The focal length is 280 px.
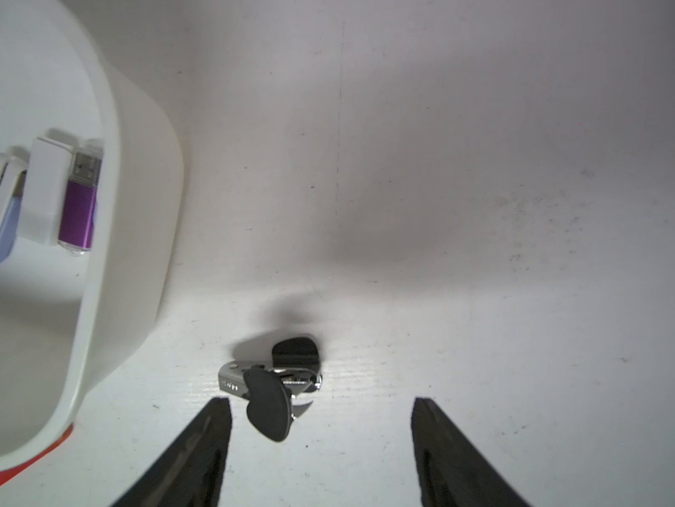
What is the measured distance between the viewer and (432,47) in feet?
0.472

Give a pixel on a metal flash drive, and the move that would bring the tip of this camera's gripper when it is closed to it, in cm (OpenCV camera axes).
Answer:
(82, 203), offset (-12.5, -7.5, 4.1)

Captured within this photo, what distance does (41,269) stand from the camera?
0.143 meters

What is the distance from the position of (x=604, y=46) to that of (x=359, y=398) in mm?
205

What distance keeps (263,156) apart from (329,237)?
0.171ft

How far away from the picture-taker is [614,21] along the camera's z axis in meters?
0.147

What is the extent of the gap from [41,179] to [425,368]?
0.737 ft

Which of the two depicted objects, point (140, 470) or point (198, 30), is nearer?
point (198, 30)

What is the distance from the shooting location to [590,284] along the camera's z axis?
0.161 m

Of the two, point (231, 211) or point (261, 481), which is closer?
point (231, 211)

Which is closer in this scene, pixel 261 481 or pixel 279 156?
pixel 279 156

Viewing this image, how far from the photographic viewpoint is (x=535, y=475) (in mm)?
172

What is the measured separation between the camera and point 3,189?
0.429 ft

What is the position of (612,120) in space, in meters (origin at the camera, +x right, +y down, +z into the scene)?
(0.134, -0.061, 0.152)

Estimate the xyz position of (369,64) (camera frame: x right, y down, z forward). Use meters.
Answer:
(0.015, -0.087, 0.143)

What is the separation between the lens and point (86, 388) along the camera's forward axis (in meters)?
0.094

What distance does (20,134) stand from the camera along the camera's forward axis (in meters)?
0.135

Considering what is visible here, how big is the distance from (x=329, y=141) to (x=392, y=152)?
0.107 ft
